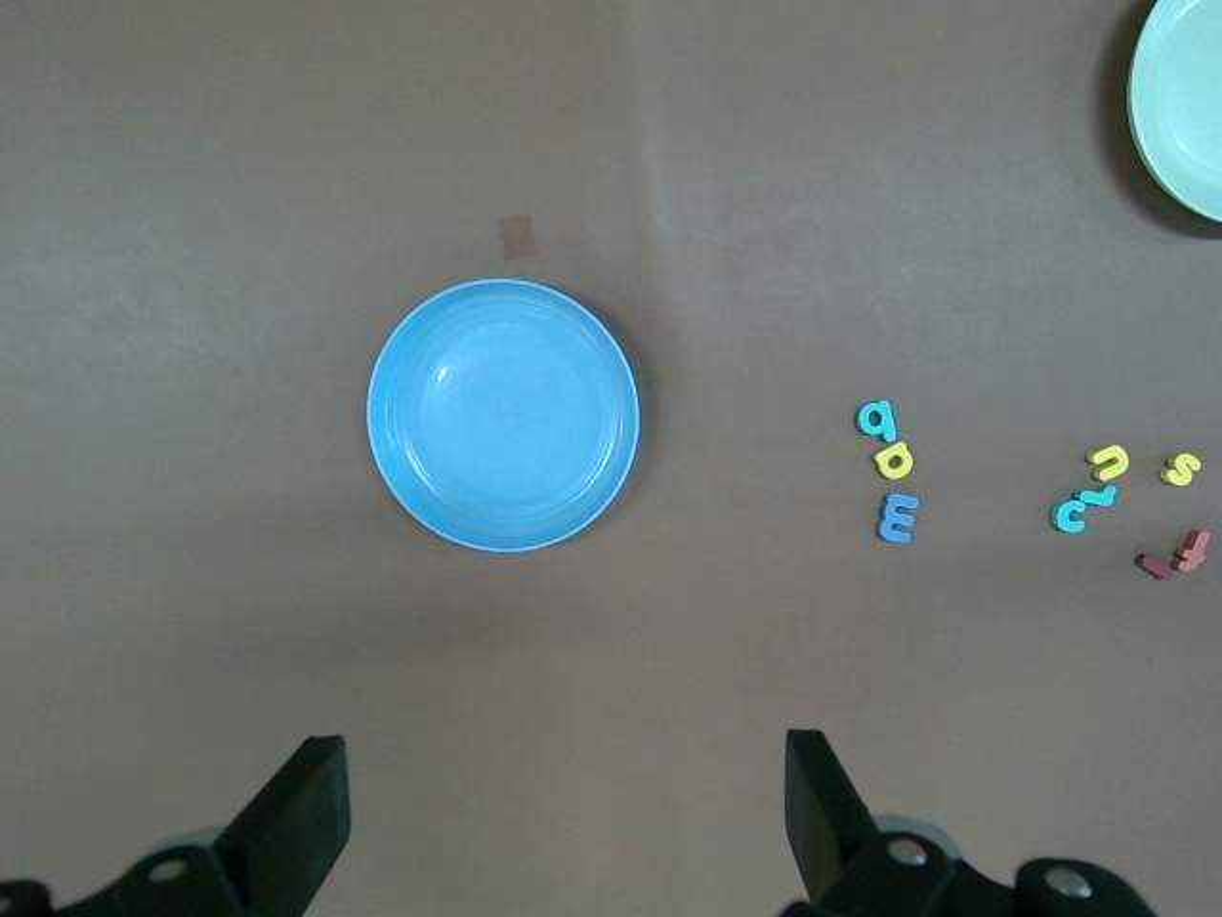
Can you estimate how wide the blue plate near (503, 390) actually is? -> around 19.7 cm
